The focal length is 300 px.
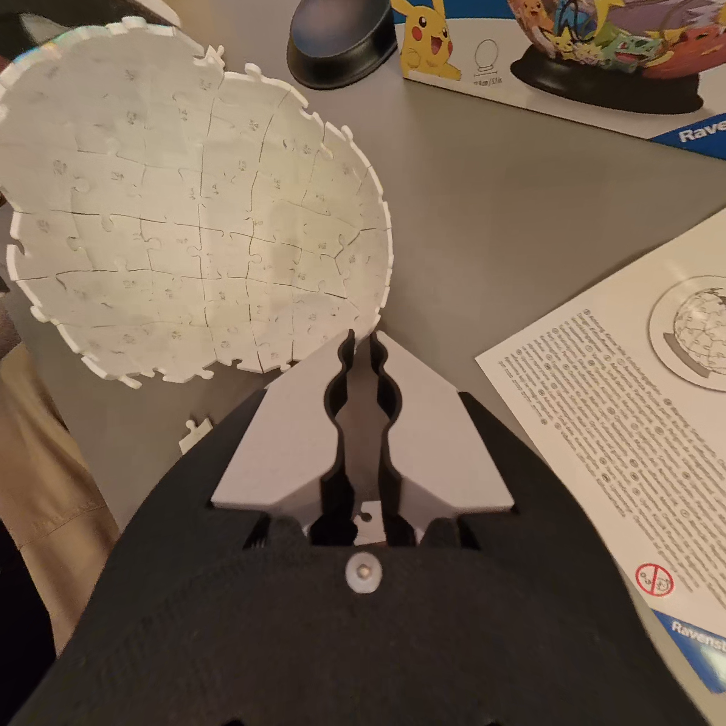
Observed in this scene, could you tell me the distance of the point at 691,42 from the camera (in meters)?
0.113

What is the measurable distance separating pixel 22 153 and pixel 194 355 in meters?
0.082

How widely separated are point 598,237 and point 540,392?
8.1 cm

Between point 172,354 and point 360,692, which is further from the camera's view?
point 172,354

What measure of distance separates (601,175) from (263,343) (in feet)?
0.628

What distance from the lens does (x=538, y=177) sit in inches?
6.36

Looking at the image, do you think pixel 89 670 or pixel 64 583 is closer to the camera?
pixel 89 670

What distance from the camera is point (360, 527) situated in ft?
0.506

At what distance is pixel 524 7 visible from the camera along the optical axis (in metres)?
0.131

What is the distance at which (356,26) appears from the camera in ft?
0.648

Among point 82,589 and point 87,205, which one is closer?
point 87,205

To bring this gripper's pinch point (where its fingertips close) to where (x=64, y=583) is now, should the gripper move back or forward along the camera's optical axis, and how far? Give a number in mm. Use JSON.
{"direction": "forward", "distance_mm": 59}

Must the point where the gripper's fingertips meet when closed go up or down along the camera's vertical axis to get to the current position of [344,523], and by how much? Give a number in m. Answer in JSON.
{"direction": "down", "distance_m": 0.099}

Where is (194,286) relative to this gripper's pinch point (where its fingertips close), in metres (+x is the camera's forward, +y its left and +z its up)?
(-0.002, 0.084, 0.023)

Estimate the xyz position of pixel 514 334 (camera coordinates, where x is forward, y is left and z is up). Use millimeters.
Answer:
(152, -76, 14)

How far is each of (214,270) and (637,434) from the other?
0.209 meters

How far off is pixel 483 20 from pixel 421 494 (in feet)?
0.688

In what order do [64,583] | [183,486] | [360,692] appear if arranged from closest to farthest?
[360,692] → [183,486] → [64,583]

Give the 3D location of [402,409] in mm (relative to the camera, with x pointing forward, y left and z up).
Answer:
(88, -11, -13)

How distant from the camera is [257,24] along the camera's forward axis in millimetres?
244

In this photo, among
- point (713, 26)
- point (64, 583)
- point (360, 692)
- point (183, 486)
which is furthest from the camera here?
point (64, 583)

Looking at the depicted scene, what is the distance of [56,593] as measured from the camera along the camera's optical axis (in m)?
0.208

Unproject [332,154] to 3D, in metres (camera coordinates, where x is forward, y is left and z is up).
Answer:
(0.124, 0.012, 0.085)

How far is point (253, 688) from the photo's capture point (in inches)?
1.52

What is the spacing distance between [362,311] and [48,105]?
4.75 inches

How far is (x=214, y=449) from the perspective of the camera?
75 millimetres

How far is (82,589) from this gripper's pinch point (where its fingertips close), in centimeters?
26.8
